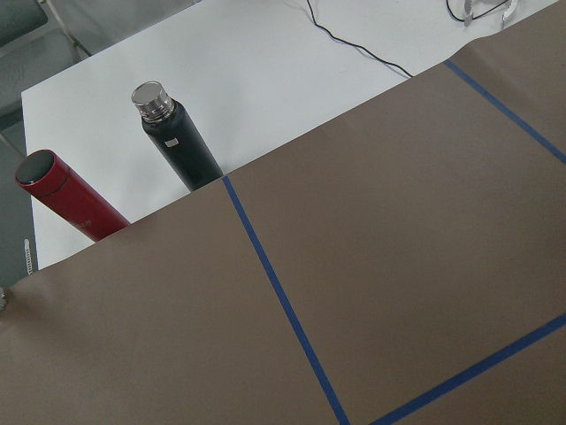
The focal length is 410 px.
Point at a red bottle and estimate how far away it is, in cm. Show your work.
Pixel: (44, 174)
Edge pixels: (57, 213), (85, 182)
Apparent span = sqrt((85 - 57)^2 + (213 - 182)^2) = 42 px
Physical span: about 6.0 cm
Depth = focal length * physical span / apparent span = 410 * 6.0 / 42 = 58.6 cm
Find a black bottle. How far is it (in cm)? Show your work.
Pixel: (168, 124)
Edge pixels: (155, 145), (193, 123)
Apparent span = sqrt((193 - 155)^2 + (145 - 123)^2) = 44 px
Physical span: about 6.6 cm
Depth = focal length * physical span / apparent span = 410 * 6.6 / 44 = 61.5 cm
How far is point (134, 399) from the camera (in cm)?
49.5
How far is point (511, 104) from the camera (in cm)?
58.8
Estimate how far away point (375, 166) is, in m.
0.59
